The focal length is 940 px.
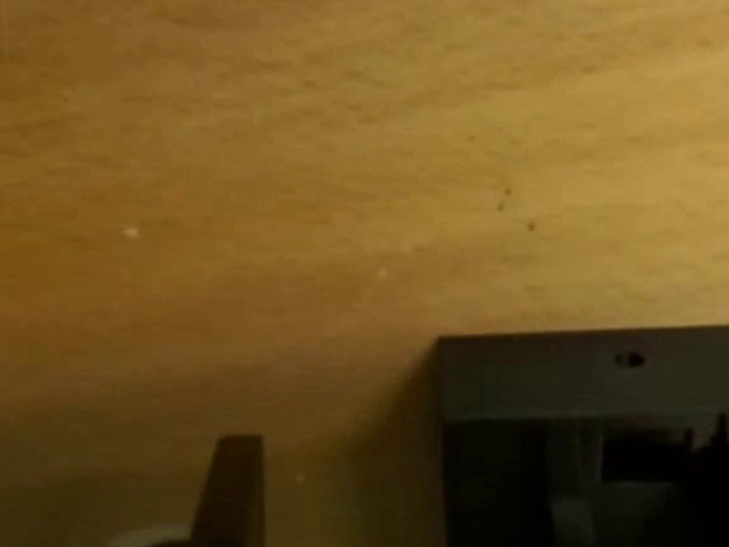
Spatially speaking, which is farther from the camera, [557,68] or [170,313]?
[170,313]

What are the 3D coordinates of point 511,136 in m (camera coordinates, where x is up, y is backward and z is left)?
(0.026, -0.185, -0.028)

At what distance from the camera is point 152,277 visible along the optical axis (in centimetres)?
20.2

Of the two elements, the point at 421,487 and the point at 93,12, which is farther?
the point at 421,487

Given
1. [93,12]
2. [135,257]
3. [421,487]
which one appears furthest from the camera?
[421,487]

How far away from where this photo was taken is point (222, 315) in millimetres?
206

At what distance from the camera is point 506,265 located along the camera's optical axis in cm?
19.8

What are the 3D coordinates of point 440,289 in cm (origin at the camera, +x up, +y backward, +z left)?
(-0.4, -20.1, -1.6)

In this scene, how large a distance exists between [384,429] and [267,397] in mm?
28

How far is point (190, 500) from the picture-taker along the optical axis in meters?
0.230

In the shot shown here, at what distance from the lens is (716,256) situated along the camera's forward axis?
0.640ft

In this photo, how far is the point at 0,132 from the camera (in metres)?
0.189

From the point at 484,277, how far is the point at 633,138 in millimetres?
40

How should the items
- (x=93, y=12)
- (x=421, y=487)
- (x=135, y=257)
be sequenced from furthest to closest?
(x=421, y=487) > (x=135, y=257) > (x=93, y=12)

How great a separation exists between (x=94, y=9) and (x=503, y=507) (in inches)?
4.91

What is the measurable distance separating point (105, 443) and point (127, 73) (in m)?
0.090

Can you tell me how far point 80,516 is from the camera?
0.767 feet

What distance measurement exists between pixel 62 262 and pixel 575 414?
0.111 m

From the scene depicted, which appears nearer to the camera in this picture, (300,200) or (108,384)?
(300,200)

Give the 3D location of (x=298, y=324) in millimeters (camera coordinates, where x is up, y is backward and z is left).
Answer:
(-11, -206, 15)

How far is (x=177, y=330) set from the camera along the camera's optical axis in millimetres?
208

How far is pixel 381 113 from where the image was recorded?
0.185 m

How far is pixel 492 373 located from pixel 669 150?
5.5cm
